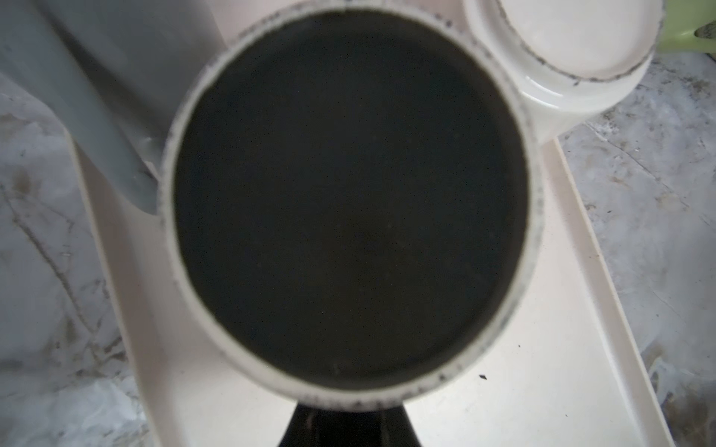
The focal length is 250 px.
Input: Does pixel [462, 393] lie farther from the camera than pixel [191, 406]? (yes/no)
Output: Yes
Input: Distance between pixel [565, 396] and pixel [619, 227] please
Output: 4.6 in
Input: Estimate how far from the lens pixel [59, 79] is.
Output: 2.8 in
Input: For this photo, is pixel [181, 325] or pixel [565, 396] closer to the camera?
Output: Pixel [181, 325]
